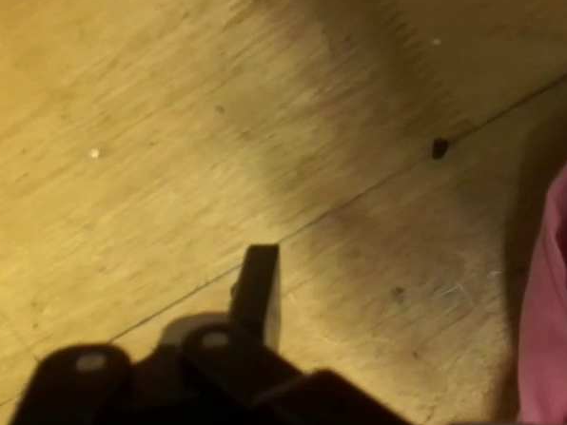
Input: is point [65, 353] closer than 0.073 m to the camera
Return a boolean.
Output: false
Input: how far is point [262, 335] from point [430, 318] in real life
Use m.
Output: approx 0.102 m
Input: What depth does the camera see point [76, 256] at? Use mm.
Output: 238 mm or so.
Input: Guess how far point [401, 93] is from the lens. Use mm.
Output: Point [401, 93] sits about 196 mm away.
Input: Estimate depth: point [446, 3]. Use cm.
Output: About 18.6 cm from the camera.
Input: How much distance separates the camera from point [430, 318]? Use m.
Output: It's about 0.215 m away.
